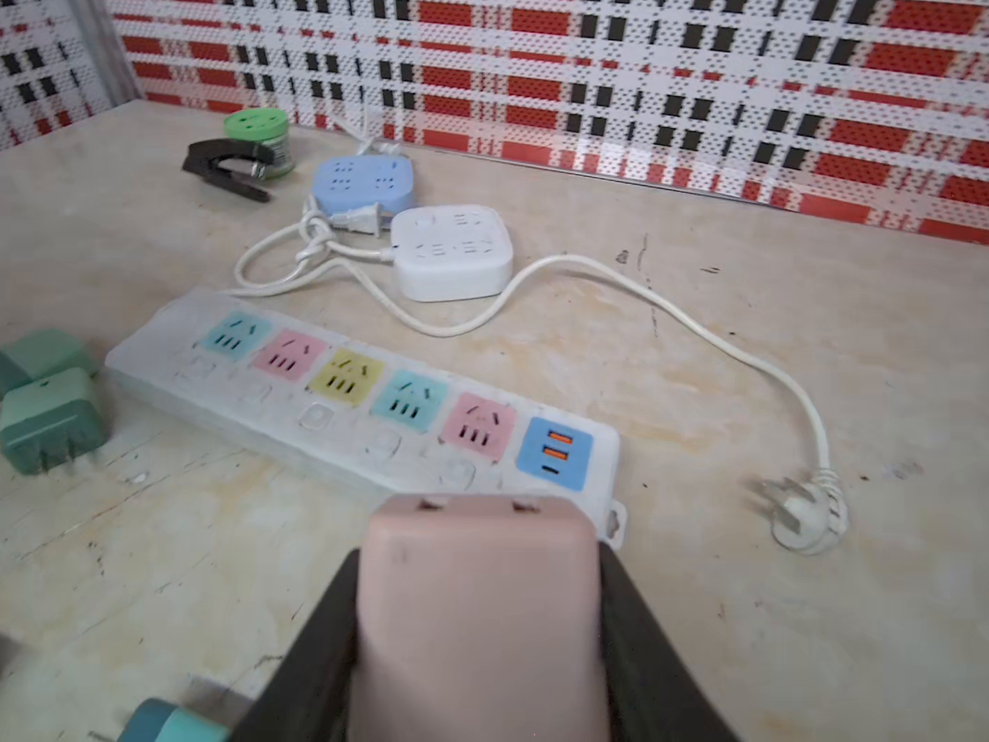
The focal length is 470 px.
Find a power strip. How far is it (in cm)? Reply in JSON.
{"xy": [334, 405], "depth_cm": 26.2}
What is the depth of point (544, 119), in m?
0.602
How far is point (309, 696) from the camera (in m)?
0.062
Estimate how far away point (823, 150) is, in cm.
51.2
